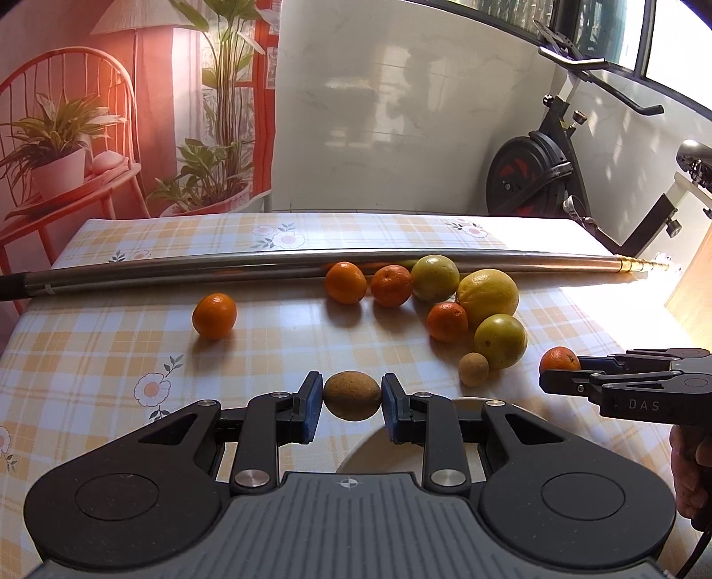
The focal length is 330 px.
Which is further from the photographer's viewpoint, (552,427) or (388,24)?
(388,24)

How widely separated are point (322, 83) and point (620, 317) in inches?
48.32

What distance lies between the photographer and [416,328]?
0.300 metres

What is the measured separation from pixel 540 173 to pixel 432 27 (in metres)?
0.731

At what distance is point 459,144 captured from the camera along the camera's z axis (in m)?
1.357

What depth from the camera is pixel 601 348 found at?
30.3cm

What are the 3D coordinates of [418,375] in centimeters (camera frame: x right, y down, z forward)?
(5.5, 5.9, 26.0)

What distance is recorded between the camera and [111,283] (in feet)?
0.900

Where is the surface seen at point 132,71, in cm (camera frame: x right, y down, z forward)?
(-50.1, -53.1, 50.1)

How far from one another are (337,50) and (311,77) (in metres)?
0.149

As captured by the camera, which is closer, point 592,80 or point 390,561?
point 390,561

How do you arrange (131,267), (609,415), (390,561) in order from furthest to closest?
1. (131,267)
2. (609,415)
3. (390,561)

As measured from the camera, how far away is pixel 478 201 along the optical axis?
1568mm

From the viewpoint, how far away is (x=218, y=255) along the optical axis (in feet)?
0.987

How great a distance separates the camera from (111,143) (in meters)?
0.563

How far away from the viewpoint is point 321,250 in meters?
0.322

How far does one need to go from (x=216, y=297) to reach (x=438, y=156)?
4.635ft

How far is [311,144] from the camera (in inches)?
49.04

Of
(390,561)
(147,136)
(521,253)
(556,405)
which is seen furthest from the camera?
(147,136)

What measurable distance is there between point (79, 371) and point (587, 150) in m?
1.650

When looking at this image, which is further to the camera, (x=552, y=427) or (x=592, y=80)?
(x=592, y=80)

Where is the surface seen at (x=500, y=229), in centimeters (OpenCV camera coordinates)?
(24.0, -11.5, 48.7)

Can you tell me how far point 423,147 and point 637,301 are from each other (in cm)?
119.2
